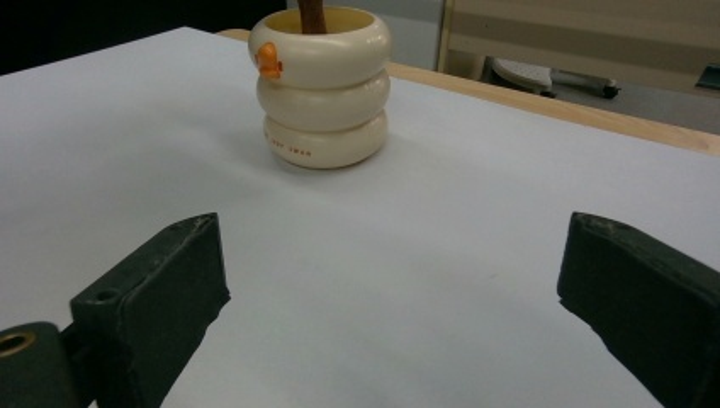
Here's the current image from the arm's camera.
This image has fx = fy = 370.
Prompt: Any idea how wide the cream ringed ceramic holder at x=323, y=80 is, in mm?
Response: It's about 96 mm across.

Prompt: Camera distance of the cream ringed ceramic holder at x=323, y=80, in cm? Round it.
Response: Approximately 24 cm.

